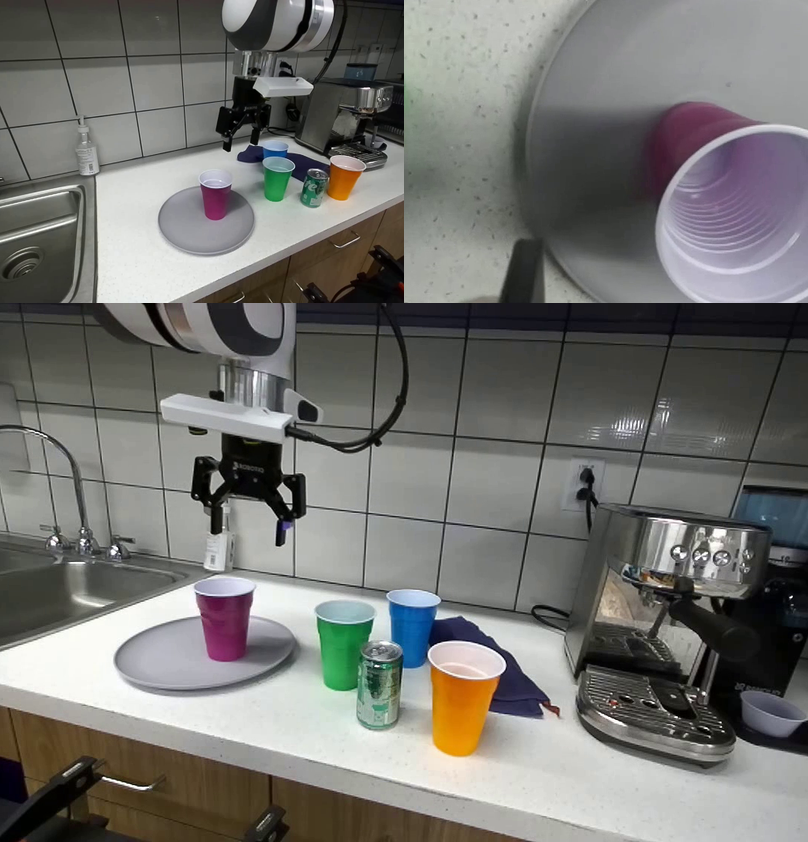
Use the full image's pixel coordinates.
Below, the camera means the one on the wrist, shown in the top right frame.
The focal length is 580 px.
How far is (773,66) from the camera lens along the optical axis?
35.7 cm

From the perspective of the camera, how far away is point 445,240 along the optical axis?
1.208 ft

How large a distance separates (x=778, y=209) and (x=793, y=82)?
0.09 meters

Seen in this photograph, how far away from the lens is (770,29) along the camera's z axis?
35.0 cm

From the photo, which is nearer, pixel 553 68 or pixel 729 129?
pixel 729 129

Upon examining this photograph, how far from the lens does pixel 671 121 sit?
337 millimetres

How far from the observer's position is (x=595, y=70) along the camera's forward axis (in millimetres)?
342

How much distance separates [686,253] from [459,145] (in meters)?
0.15

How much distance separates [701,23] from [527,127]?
0.382ft

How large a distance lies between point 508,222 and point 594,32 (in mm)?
131

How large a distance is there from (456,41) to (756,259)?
20.5 centimetres

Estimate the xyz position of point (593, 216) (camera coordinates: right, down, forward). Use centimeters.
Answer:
(-0.8, 4.2, 37.1)

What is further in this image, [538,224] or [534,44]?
[538,224]

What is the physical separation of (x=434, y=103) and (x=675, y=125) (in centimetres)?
14.1

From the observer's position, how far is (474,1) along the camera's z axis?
327mm

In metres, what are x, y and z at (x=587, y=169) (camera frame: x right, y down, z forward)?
(-0.012, 0.012, 0.361)

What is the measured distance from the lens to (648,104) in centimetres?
35.3

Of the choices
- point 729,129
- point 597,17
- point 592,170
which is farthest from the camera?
point 592,170

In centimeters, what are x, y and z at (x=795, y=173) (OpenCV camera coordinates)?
(9.9, 1.2, 30.5)

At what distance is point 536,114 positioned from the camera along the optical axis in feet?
1.12

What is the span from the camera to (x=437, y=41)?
0.33 m

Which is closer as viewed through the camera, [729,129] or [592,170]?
[729,129]

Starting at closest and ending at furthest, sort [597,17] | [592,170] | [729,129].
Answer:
[729,129] < [597,17] < [592,170]
